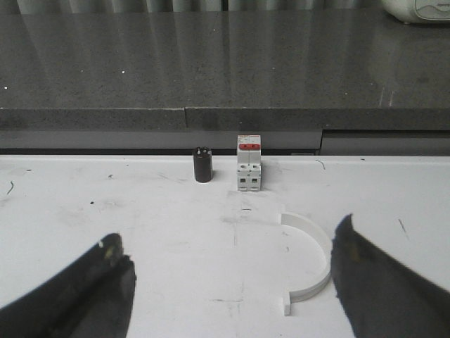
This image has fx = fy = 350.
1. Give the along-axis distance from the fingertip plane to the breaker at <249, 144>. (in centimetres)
About 38.8 centimetres.
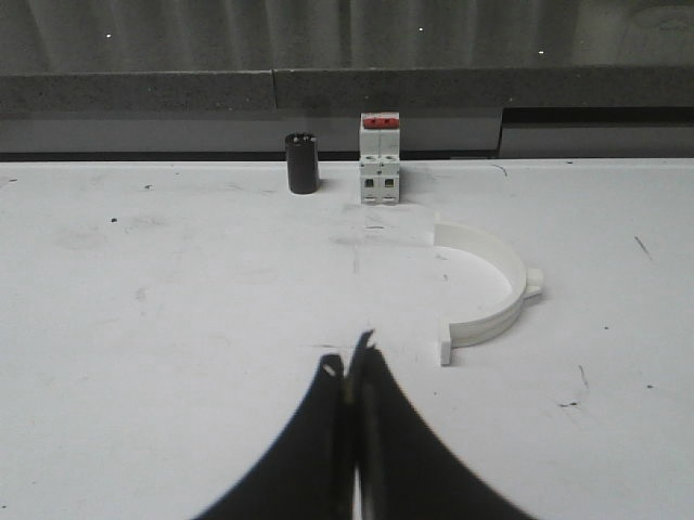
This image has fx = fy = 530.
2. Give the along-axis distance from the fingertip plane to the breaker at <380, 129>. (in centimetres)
About 37.4 centimetres.
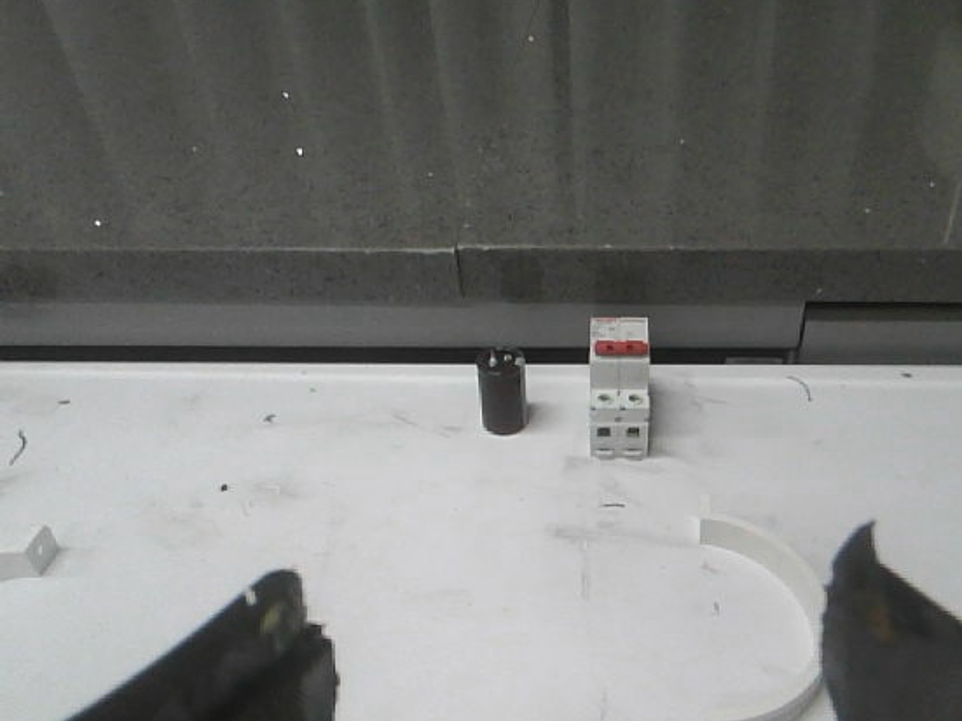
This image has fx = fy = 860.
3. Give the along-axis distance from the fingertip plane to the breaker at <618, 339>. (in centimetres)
About 38.3 centimetres.
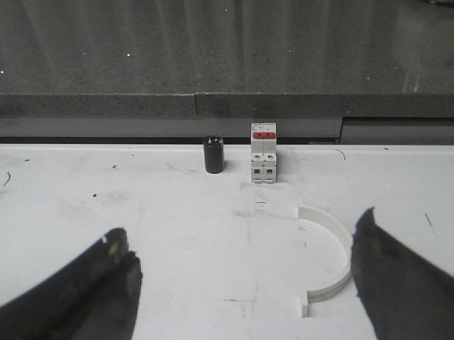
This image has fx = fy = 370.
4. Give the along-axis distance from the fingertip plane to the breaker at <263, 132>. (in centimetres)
About 38.6 centimetres.
